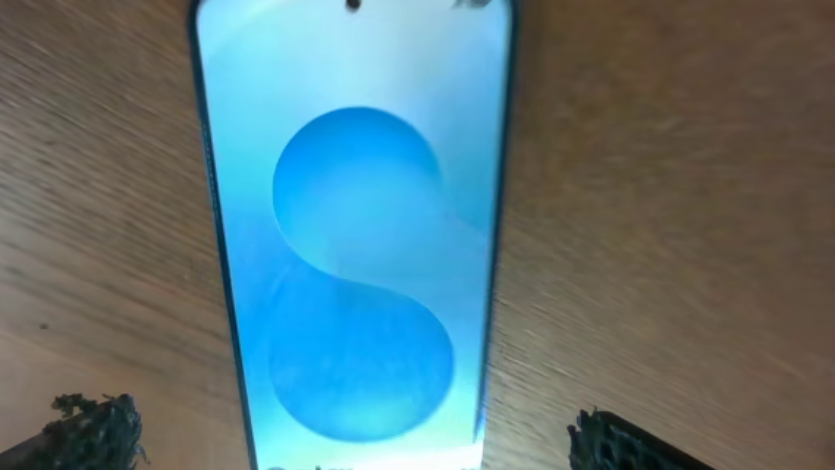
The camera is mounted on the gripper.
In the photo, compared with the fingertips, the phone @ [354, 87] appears higher.
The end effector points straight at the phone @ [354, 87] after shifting 0.1 inches left and 2.4 inches up.
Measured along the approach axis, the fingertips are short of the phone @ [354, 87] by 2.0 inches.
